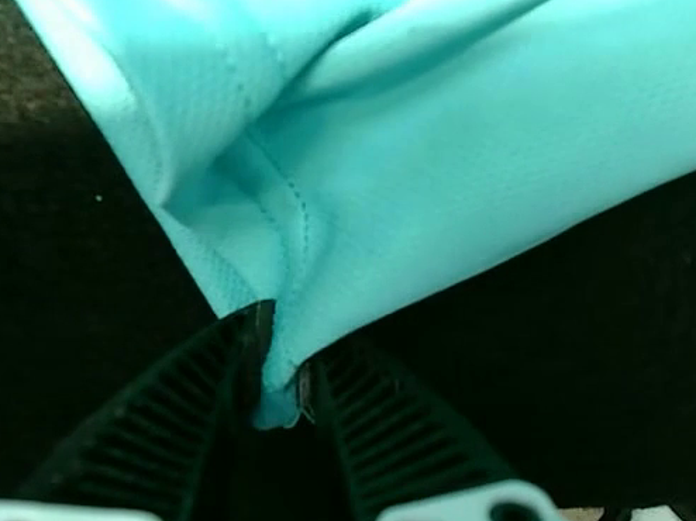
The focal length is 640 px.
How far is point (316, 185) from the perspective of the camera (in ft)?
0.41

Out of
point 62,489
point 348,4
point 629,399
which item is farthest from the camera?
point 629,399

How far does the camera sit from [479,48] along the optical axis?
0.12 m

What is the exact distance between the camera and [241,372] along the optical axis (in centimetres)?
11.3

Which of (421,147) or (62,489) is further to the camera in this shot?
(421,147)

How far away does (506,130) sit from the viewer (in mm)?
120

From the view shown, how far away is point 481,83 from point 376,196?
0.03m

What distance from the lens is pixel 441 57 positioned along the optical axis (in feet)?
0.39

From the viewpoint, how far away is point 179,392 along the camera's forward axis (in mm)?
103

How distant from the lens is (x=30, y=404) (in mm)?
147

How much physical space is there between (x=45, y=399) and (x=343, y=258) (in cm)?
7.8

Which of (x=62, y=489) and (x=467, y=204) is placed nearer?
(x=62, y=489)

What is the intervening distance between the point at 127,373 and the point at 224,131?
6.3 cm

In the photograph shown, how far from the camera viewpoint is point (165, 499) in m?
0.09

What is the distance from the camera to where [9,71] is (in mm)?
110

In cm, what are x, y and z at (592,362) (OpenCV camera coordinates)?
(5.7, 2.4, 15.4)

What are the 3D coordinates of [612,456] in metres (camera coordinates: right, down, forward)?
(0.068, 0.050, 0.170)

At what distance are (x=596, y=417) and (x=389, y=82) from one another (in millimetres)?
100

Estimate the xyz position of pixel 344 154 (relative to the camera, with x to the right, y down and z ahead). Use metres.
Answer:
(-0.001, -0.021, 0.123)

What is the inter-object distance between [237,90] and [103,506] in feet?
0.22

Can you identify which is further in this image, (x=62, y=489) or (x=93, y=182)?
(x=93, y=182)

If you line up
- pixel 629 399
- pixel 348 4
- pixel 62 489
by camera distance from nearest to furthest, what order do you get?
pixel 62 489, pixel 348 4, pixel 629 399

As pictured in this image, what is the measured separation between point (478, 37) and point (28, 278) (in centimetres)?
10.1
